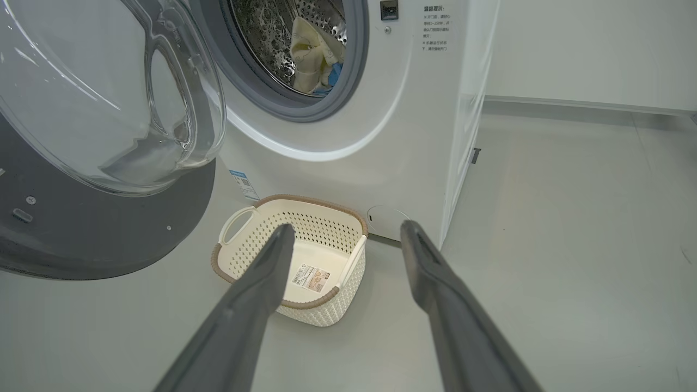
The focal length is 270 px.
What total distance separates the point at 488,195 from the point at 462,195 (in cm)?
6.3

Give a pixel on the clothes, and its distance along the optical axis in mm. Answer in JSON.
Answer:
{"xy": [311, 55], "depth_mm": 548}

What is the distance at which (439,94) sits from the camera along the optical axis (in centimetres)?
34.5

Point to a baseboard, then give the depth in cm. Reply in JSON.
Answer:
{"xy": [572, 103], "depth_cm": 83.3}

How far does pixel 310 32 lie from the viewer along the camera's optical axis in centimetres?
53.3

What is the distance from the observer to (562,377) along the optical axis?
0.407 meters

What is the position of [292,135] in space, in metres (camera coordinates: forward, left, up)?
(0.563, 0.115, 0.124)

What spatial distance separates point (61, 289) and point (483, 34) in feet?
3.877

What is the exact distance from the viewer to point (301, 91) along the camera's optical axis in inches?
24.42

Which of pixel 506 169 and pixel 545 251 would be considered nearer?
pixel 545 251

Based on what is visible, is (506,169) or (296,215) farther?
(506,169)

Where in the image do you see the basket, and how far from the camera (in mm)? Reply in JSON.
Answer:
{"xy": [322, 312], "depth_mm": 433}

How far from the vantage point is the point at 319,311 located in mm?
425

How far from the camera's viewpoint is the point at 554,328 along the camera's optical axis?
0.459 m

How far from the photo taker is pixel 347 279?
437mm

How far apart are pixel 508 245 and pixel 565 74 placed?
59.3cm

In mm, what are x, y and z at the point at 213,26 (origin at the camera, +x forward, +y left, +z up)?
(473, 238, 301)

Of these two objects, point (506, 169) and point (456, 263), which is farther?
point (506, 169)

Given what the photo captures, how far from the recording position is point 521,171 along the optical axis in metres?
0.748

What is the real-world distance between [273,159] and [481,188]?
54.3 cm
